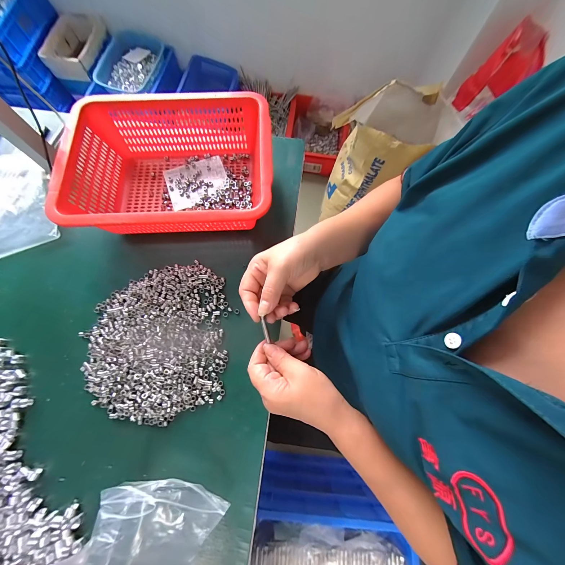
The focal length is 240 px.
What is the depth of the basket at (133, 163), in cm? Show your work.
Opposite edges: (52, 168), (273, 164)
Physical size ≈ 36.0 cm
Apparent size = sqrt((273 - 52)^2 + (168 - 164)^2) = 221 px
Distance = focal length * physical size / apparent size = 240 * 36.0 / 221 = 39.1 cm
